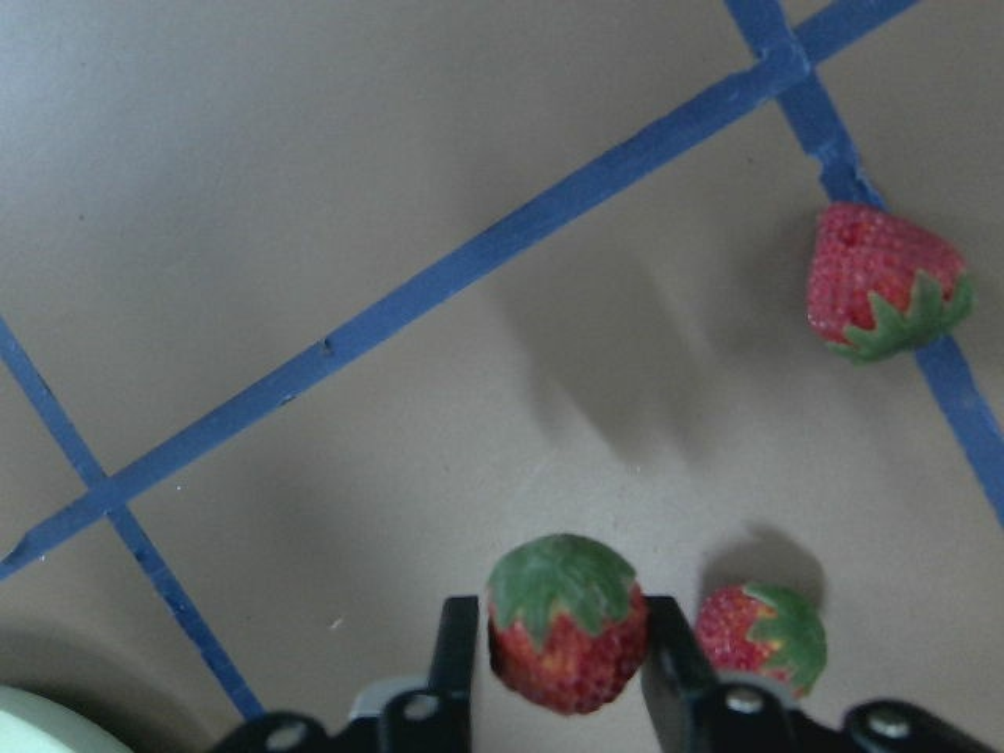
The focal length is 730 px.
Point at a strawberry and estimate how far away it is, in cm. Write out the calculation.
Pixel: (565, 628)
Edge pixels: (567, 534), (567, 714)
Apparent span = 714 - 534 = 180 px
True span: about 3.4 cm
Depth = focal length * true span / apparent span = 730 * 3.4 / 180 = 13.8 cm
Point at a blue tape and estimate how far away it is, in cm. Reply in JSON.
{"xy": [518, 237], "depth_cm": 18.9}
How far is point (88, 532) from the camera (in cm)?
24.8
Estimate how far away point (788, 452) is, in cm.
18.6
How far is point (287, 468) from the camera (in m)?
0.22
